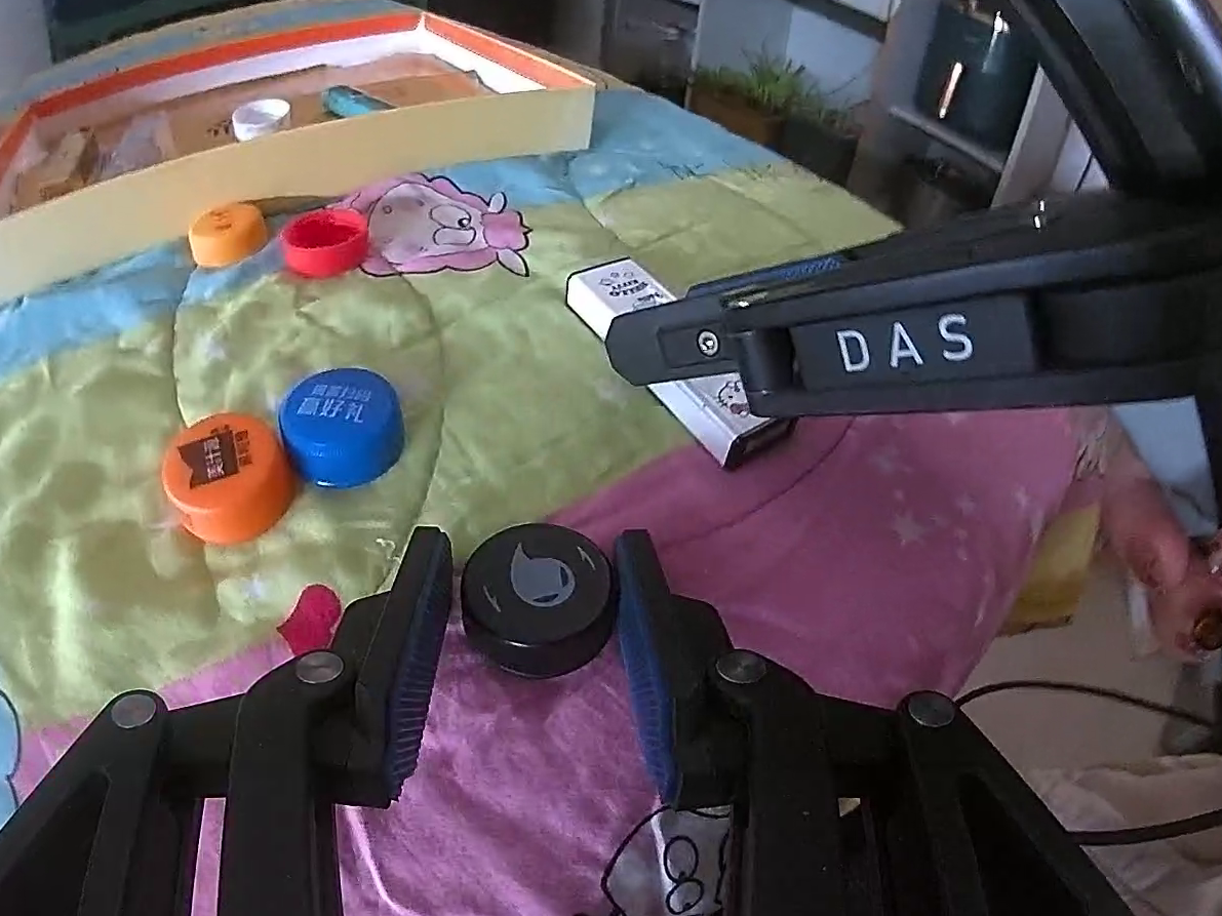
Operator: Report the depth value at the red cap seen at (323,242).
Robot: ~20.9 cm
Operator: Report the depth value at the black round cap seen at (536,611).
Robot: ~10.6 cm
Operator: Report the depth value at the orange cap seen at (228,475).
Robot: ~12.4 cm
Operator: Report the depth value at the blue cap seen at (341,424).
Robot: ~13.6 cm
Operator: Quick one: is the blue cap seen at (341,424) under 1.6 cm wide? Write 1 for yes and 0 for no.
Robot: 0
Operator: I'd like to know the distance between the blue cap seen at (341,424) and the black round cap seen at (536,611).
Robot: ~6.1 cm
